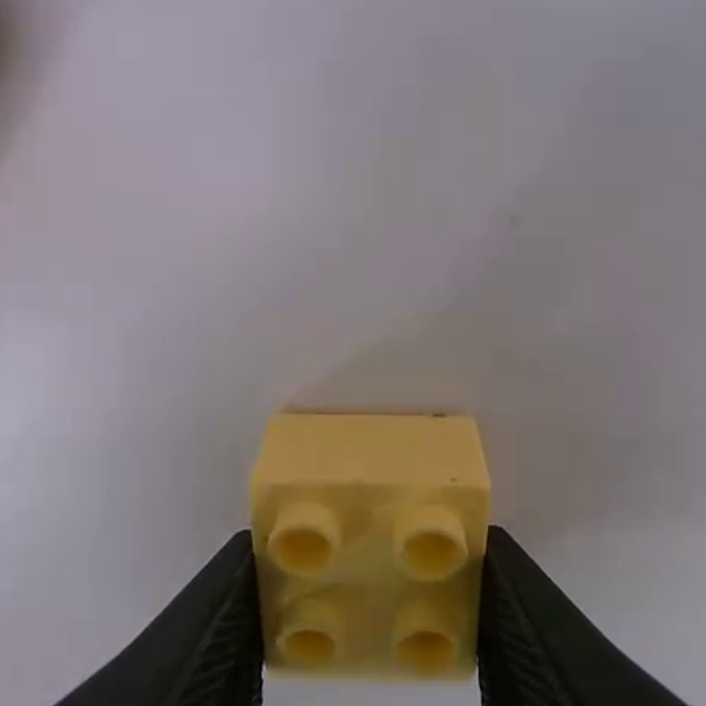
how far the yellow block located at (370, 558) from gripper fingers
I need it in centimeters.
1.6
